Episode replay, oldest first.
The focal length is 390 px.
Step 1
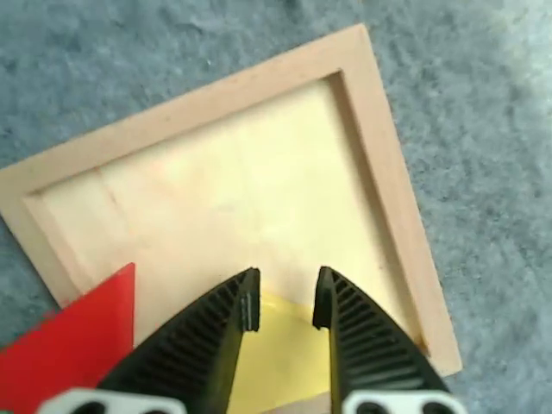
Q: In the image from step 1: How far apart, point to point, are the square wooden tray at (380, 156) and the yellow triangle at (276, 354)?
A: 75 millimetres
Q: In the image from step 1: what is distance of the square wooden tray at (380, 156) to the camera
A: 116 millimetres
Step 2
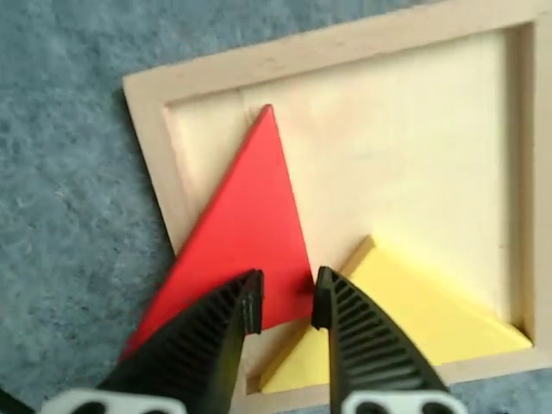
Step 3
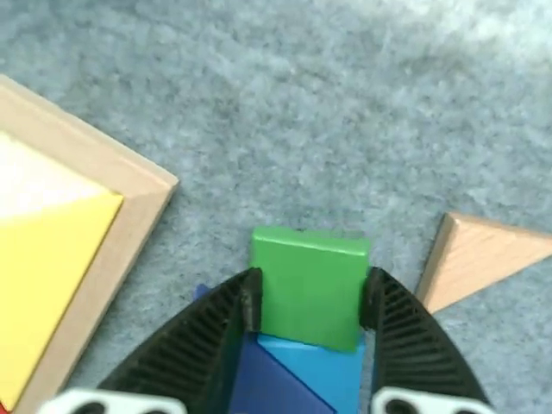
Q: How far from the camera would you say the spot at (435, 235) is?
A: 119 millimetres
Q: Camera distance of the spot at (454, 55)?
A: 101 millimetres
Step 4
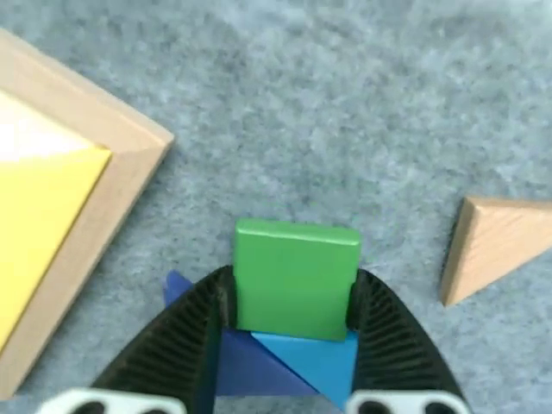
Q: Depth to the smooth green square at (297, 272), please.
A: 109 millimetres
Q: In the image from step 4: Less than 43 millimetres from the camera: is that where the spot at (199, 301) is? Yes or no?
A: No
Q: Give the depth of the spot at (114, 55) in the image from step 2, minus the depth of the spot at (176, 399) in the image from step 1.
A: 36 millimetres
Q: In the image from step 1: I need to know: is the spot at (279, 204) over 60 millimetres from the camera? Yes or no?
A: Yes
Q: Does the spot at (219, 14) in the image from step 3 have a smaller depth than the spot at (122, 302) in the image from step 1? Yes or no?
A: Yes
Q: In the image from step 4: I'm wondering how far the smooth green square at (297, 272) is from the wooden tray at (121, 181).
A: 52 millimetres
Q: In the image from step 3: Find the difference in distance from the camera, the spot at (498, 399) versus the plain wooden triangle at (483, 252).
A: 30 millimetres
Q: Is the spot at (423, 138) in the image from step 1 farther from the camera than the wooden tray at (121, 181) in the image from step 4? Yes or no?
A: Yes
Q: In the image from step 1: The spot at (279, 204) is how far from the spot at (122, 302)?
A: 59 millimetres
